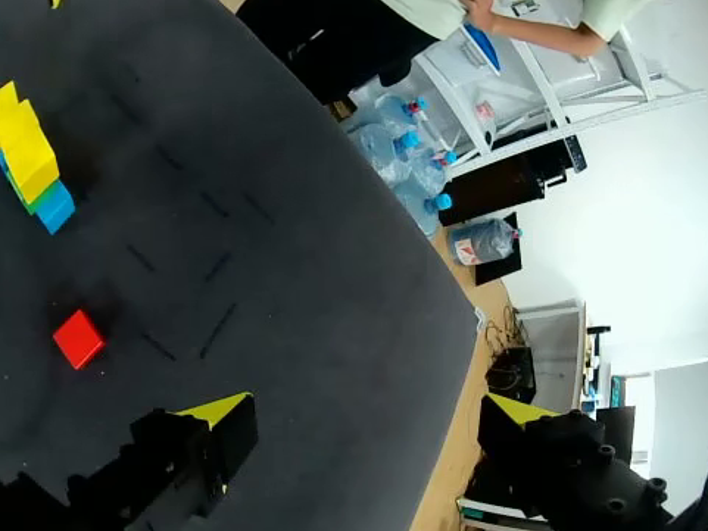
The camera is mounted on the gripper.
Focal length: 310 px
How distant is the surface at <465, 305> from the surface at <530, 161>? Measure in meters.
It's about 1.397 m.
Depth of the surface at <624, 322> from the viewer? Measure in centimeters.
It's roughly 176.4 cm from the lens.
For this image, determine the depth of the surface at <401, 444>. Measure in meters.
I'd estimate 0.354 m.
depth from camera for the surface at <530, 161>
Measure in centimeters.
It's roughly 147.2 cm from the lens.
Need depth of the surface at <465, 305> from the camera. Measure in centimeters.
The camera is 52.5 cm from the surface at <465, 305>.
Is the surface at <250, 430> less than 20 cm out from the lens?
Yes.
